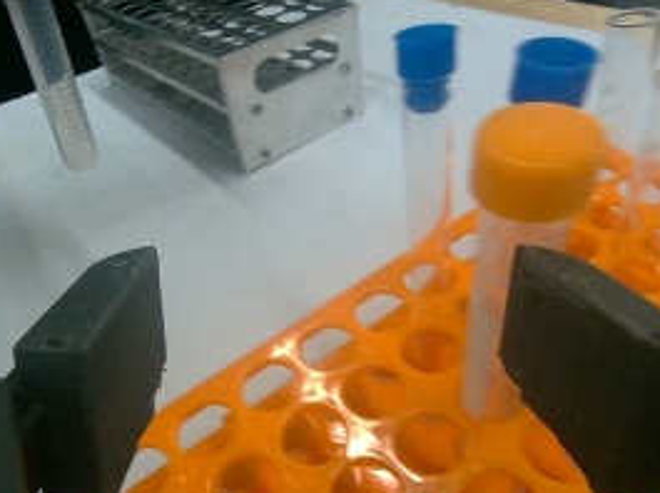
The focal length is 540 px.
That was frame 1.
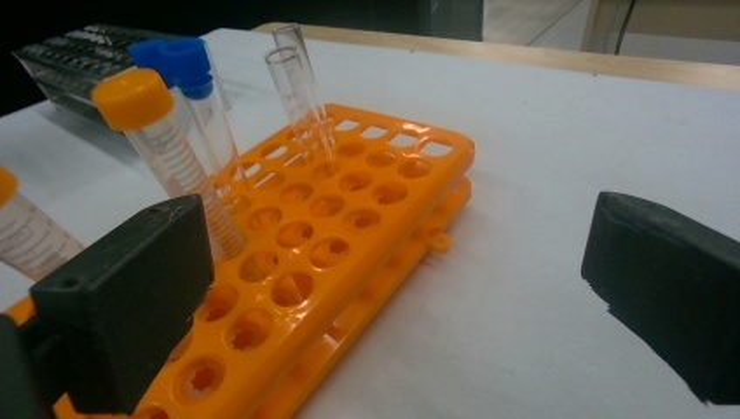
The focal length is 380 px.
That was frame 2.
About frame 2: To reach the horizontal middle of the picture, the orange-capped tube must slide right.
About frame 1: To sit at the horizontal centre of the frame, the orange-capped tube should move left.
